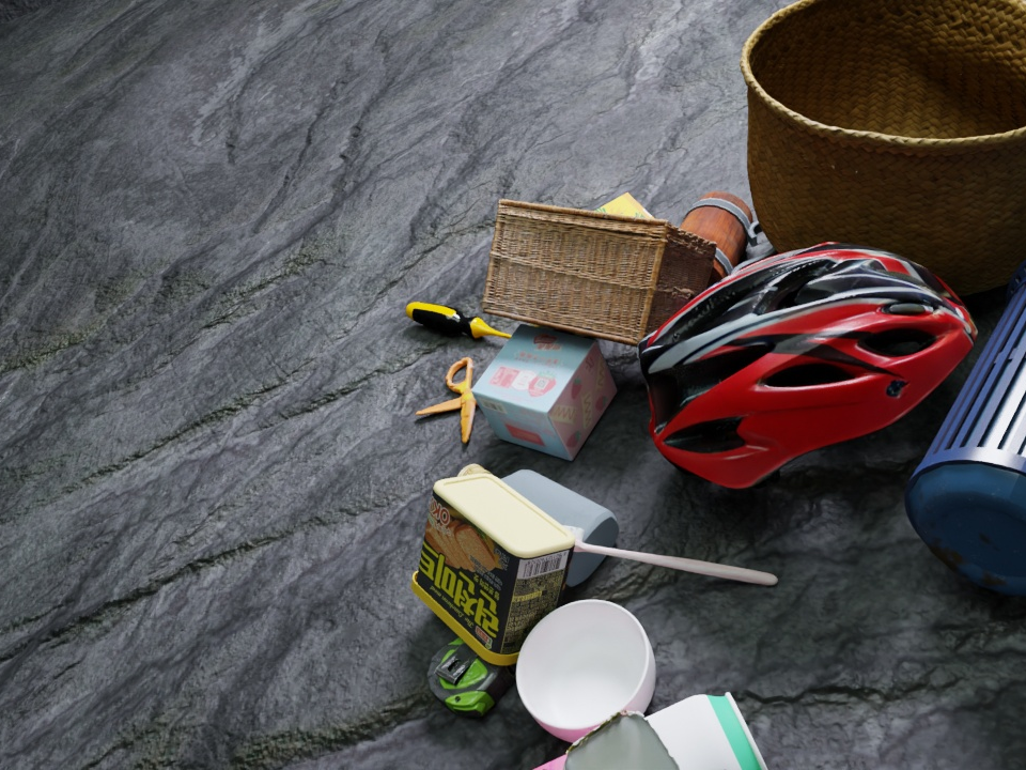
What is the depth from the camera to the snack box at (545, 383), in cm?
94.8
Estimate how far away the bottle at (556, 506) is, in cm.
87.5
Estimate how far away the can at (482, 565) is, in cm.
80.1
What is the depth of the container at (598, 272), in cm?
93.6
